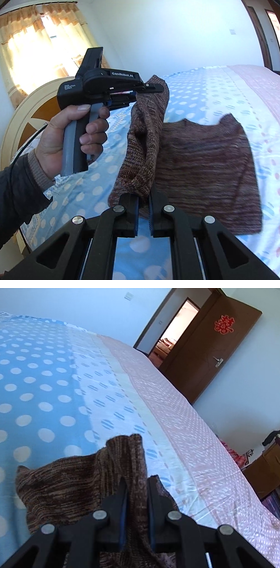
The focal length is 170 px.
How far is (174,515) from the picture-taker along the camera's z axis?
0.236 ft

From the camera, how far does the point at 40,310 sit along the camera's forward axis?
1246 mm

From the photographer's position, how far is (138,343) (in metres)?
2.250

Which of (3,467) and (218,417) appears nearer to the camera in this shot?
(3,467)

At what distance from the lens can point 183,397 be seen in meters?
0.857

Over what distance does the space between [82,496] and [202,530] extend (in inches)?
4.09

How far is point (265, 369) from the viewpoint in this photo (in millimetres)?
1579

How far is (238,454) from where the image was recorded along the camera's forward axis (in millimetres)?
1831

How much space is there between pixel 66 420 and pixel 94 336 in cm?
85.2

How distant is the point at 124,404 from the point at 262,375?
203.2cm

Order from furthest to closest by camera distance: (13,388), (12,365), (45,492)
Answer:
(12,365)
(13,388)
(45,492)

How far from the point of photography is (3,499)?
14.9 cm

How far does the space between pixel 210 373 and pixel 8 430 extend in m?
2.369

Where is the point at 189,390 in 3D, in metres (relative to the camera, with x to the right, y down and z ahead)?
(0.728, -0.564, 2.396)

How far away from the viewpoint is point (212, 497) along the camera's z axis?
0.376 meters

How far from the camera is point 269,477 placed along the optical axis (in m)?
1.068

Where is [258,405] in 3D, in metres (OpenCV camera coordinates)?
(1.439, -0.299, 1.675)

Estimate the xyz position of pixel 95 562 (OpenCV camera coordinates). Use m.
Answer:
(-0.017, 0.051, 0.048)

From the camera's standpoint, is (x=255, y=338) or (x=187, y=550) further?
(x=255, y=338)

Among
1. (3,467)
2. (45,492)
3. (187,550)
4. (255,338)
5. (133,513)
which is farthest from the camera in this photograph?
(255,338)

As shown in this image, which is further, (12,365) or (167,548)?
(12,365)

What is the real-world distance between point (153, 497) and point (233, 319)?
2670mm

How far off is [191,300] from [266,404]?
3405 millimetres
